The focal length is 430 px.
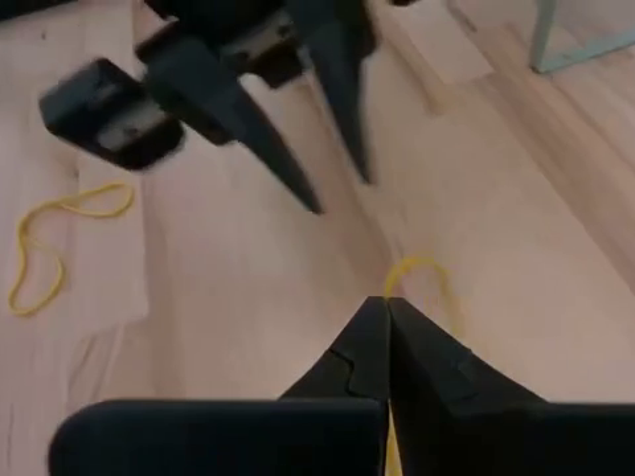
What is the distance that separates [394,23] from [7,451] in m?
0.396

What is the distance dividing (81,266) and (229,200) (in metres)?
0.101

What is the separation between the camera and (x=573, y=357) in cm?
19.6

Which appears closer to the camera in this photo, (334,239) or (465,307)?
(465,307)

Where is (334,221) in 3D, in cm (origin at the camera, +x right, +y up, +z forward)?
(1.1, 1.0, 26.5)

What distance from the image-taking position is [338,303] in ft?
0.770

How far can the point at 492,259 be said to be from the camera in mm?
231

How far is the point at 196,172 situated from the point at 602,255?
26.2 centimetres

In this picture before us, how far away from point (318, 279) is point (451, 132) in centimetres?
13.9

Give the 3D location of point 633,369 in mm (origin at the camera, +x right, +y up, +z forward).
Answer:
(148, -62, 187)

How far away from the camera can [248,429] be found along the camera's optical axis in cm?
3.5

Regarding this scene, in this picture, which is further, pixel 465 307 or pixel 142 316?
pixel 142 316

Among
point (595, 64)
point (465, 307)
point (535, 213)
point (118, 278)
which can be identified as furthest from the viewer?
point (595, 64)

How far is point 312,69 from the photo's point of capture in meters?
0.161

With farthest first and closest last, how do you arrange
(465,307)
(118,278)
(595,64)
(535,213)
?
(595,64) → (118,278) → (535,213) → (465,307)

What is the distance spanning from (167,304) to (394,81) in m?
0.228

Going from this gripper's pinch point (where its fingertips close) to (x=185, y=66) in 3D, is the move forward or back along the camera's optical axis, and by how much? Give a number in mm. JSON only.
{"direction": "forward", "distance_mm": 59}

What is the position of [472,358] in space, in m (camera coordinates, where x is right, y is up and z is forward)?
(0.026, -0.020, 0.069)

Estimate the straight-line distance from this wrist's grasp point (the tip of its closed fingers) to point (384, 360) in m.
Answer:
0.039

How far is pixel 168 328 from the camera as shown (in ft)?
0.807

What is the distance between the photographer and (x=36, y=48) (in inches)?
17.53

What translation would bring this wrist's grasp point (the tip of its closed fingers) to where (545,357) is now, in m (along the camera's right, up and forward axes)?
(0.091, -0.039, 0.090)

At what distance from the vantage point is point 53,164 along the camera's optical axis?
1.121 feet

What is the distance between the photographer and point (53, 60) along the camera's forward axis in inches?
16.80

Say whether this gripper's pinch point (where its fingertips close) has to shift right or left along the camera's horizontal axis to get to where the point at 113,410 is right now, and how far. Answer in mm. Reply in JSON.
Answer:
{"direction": "left", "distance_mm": 36}

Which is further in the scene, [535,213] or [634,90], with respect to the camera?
[634,90]

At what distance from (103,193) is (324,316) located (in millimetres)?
190
